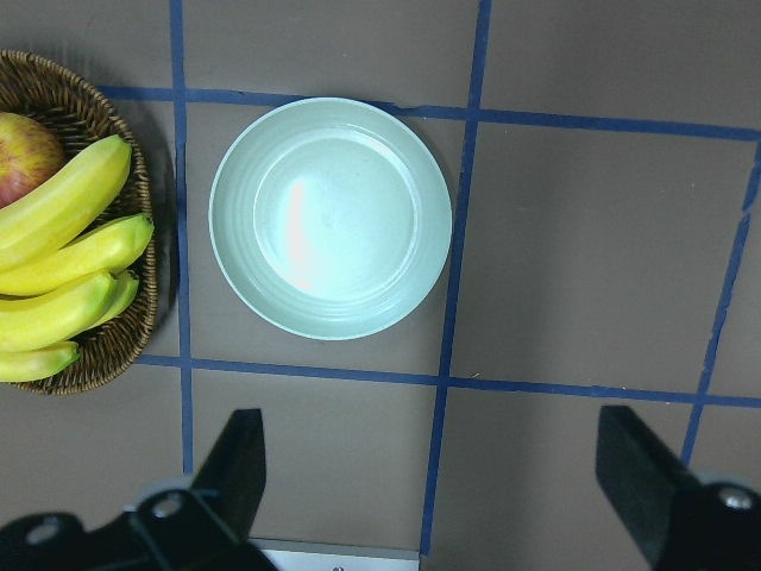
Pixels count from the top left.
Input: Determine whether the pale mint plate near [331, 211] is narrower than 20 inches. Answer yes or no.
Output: Yes
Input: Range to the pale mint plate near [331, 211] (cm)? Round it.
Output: The pale mint plate near [331, 211] sits about 47 centimeters away.
